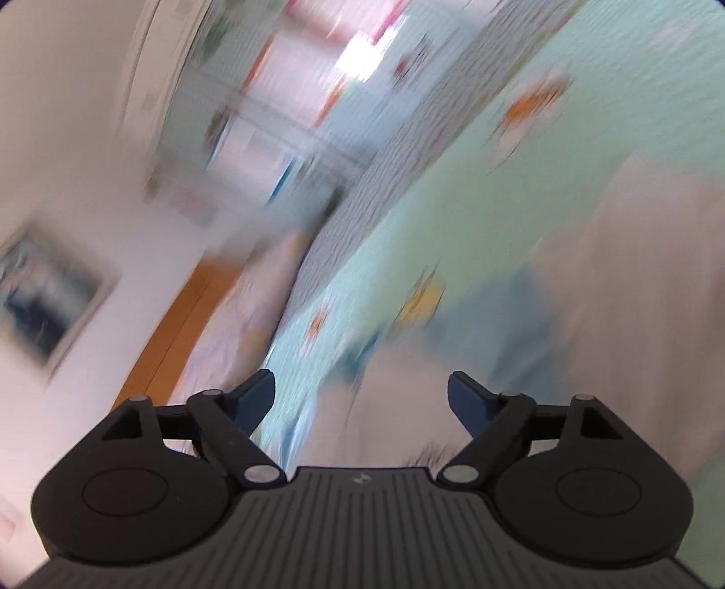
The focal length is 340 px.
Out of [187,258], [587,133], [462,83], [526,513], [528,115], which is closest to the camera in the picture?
[526,513]

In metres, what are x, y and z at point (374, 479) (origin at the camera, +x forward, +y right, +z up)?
(0.055, 0.002, -0.033)

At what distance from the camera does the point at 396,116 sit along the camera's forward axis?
2040 millimetres

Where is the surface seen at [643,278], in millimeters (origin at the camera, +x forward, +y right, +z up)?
(124, 137, 8)

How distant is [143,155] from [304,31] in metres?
1.69

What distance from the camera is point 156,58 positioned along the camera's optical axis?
1.75 metres

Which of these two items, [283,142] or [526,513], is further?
[283,142]

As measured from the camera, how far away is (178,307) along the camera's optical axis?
1.69m

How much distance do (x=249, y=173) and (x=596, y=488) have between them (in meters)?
2.79

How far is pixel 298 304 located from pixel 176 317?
110.8 centimetres

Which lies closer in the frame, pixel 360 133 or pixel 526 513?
pixel 526 513

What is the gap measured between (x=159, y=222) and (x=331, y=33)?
1.75m

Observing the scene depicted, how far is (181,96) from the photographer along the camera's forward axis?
2009mm

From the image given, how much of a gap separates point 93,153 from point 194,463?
3.14 m

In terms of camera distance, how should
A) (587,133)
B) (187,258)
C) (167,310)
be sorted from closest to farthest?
(587,133) → (167,310) → (187,258)

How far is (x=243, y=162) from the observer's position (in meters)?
2.40

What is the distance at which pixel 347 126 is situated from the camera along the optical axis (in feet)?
7.03

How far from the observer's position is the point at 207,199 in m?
2.44

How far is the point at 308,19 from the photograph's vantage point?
1.60 metres

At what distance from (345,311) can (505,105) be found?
1.334 ft

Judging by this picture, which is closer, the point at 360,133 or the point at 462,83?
the point at 462,83

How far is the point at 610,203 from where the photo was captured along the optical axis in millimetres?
166

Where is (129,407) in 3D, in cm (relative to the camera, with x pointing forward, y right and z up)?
(7.1, -6.3, -3.0)
